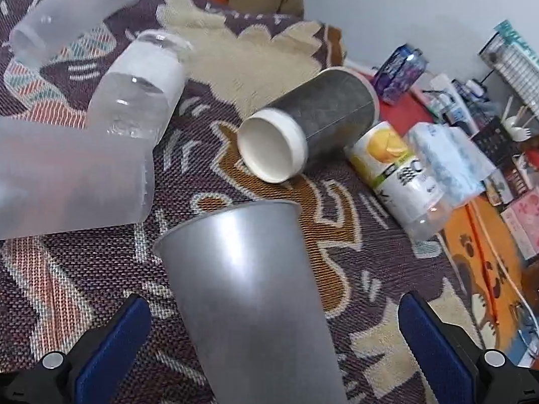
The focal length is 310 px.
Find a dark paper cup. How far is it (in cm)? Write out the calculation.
Pixel: (314, 123)
Edge pixels: (288, 92), (326, 154)
Size in the image = √((326 - 288)² + (154 - 92)²) = 73 px
Physical size ≈ 6.3 cm
Depth = focal length · physical size / size in the image = 310 · 6.3 / 73 = 26.8 cm
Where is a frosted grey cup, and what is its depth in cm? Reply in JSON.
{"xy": [258, 349], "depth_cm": 12.4}
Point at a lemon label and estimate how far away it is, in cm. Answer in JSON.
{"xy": [399, 173], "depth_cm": 30.0}
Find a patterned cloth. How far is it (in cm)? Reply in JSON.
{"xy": [21, 289], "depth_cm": 13.9}
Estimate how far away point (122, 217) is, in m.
0.18
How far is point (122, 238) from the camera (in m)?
0.19
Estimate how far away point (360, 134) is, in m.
0.31
